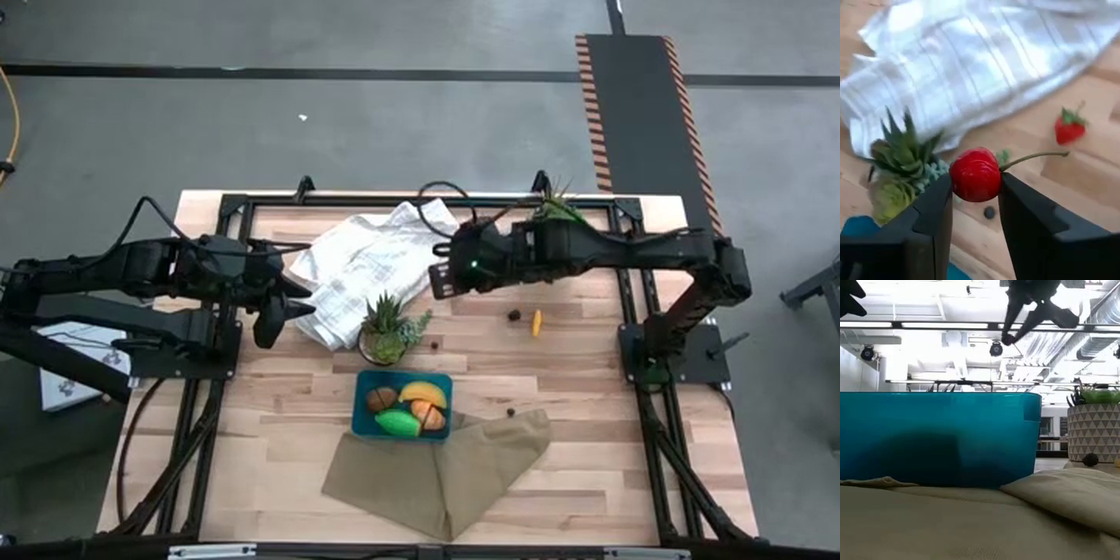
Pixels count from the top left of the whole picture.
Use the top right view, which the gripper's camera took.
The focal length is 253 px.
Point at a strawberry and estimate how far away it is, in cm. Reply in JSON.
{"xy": [1068, 128], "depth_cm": 28.3}
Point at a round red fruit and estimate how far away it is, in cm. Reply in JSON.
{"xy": [974, 176], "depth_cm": 9.8}
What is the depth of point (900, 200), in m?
0.290
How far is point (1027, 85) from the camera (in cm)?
31.1
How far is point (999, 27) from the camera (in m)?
0.318
